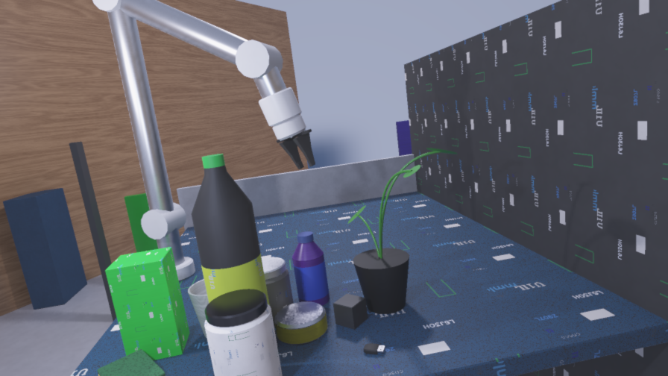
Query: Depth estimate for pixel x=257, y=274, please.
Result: 0.603 meters.
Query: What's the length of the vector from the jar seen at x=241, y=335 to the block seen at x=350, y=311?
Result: 0.217 meters.
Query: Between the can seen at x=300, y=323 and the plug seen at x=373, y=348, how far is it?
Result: 0.120 meters.
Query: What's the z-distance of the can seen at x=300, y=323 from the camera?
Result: 0.638 meters.
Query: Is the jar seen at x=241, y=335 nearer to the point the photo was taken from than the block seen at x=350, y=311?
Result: Yes.
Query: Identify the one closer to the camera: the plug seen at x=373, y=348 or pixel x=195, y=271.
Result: The plug seen at x=373, y=348.
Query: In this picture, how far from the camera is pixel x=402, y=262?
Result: 0.687 meters.
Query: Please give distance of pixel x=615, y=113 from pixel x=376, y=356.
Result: 0.509 meters.
